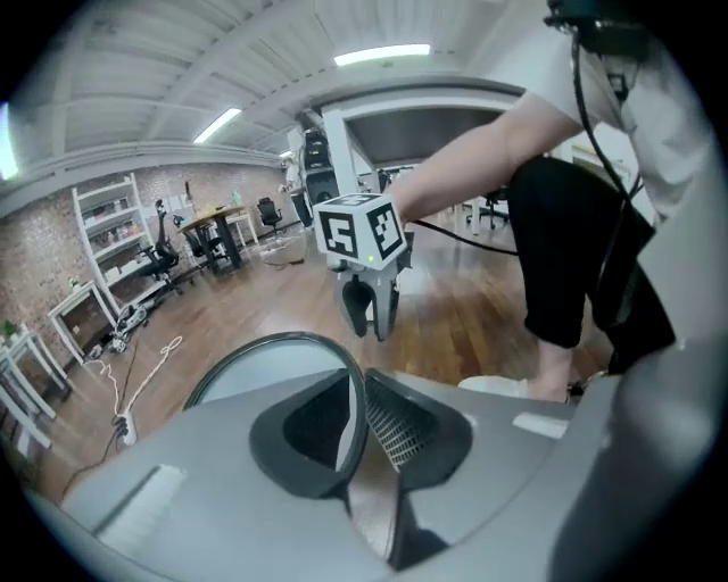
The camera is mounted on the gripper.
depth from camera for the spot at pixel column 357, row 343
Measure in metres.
0.563
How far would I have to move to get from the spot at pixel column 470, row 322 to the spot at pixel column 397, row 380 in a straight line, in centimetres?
57.7
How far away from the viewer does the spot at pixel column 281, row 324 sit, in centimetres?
74.0
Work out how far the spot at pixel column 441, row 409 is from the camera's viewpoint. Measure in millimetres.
59
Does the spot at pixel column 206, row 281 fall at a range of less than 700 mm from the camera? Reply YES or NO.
NO
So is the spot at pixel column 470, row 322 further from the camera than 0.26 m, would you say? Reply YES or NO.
YES
